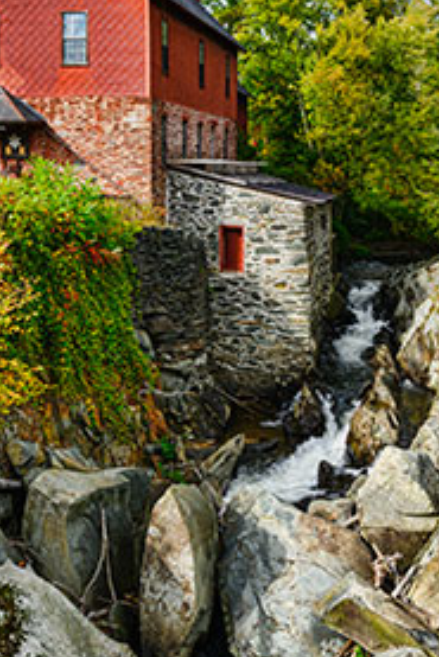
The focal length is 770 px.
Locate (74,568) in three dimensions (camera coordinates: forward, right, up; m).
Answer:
(9.84, -1.87, -3.08)

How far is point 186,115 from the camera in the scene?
23.9 m

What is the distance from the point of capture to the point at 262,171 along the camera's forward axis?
30221 millimetres

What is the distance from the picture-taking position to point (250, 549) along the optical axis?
424 inches

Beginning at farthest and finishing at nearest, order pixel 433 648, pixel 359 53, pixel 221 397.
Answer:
pixel 359 53 > pixel 221 397 > pixel 433 648

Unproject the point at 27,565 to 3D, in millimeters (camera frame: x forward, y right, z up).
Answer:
(9323, -2350, -2898)

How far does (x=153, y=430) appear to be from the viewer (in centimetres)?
1532

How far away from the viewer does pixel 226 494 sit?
48.9 ft

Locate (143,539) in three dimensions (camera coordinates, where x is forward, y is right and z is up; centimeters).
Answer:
(1091, -108, -301)

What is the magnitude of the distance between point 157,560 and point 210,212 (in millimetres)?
12005

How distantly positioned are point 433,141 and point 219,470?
1383 centimetres

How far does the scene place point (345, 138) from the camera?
2807cm

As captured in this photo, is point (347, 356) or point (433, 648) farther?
point (347, 356)

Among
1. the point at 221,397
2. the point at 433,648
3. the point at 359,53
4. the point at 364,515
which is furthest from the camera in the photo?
the point at 359,53

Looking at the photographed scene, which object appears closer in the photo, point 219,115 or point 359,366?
point 359,366

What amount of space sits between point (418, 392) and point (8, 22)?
48.8 feet

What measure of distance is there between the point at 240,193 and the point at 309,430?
647 centimetres

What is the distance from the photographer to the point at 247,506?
11370 mm

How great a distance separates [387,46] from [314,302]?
1259cm

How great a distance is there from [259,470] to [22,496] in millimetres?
6611

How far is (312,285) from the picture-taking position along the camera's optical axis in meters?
20.4

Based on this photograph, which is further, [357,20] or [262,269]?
[357,20]

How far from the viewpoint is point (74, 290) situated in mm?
13580
